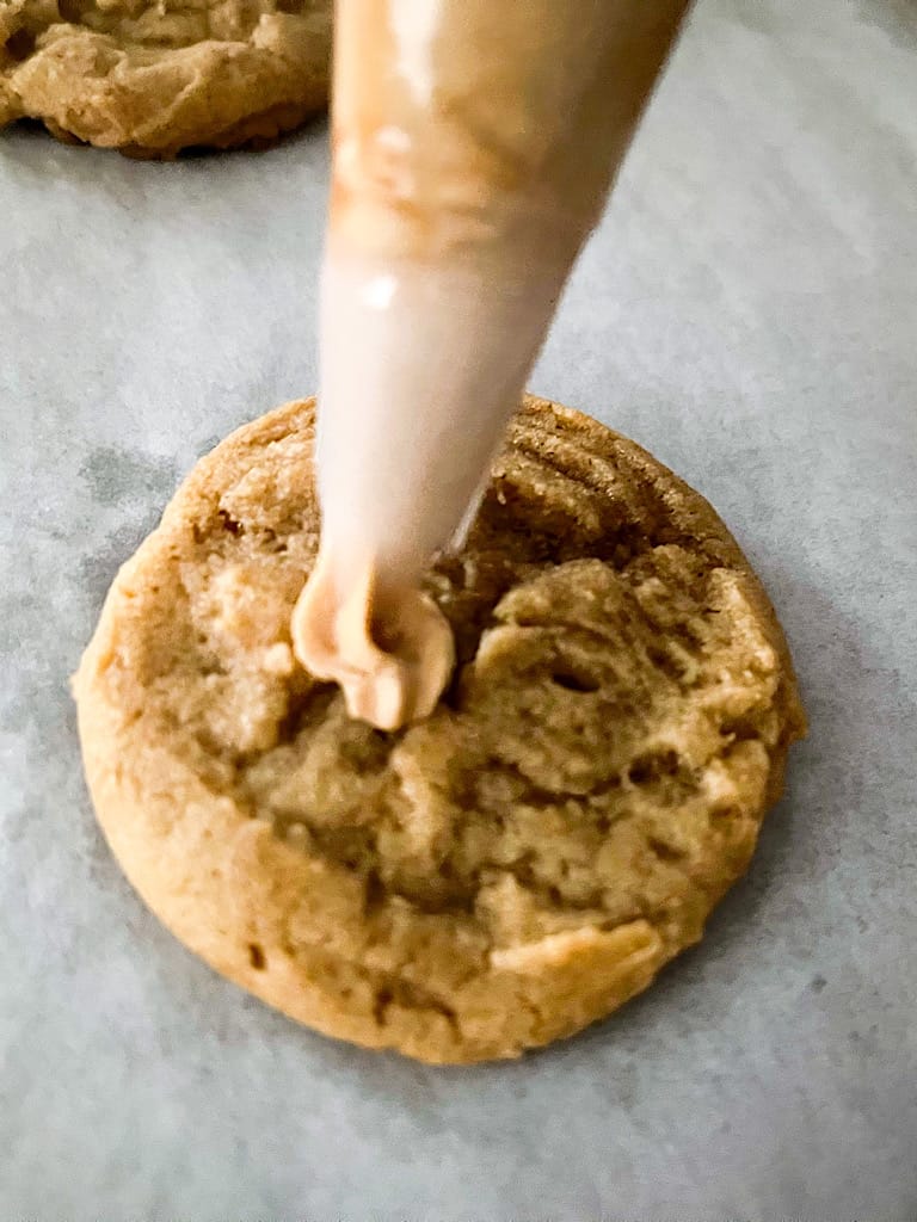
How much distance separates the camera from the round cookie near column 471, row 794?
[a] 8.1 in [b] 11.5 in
a
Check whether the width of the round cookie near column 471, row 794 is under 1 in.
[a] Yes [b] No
b
